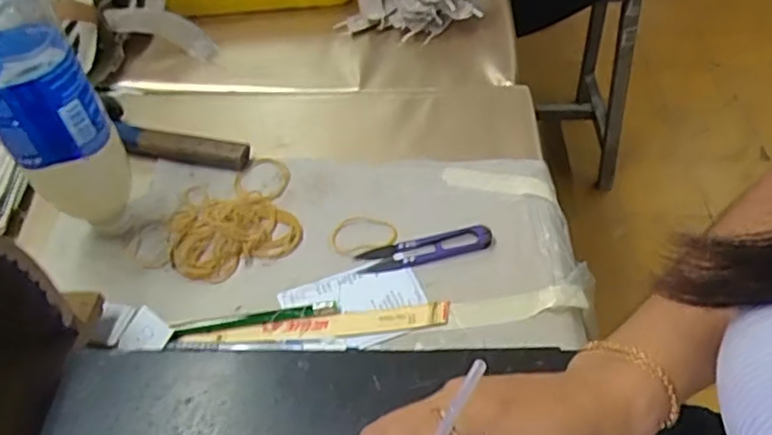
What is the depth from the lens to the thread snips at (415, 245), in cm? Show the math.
Opposite edges: (360, 270), (493, 239)
Physical span across the line of sight: about 10.1 cm
Apparent span = sqrt((493 - 360)^2 + (270 - 239)^2) = 137 px
Focal length: about 640 px
Depth = focal length * physical span / apparent span = 640 * 10.1 / 137 = 47.2 cm
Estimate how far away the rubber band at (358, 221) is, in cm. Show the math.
Opposite edges: (330, 244), (393, 225)
Physical span across the line of sight: about 5.1 cm
Apparent span = sqrt((393 - 330)^2 + (244 - 225)^2) = 66 px
Depth = focal length * physical span / apparent span = 640 * 5.1 / 66 = 49.5 cm
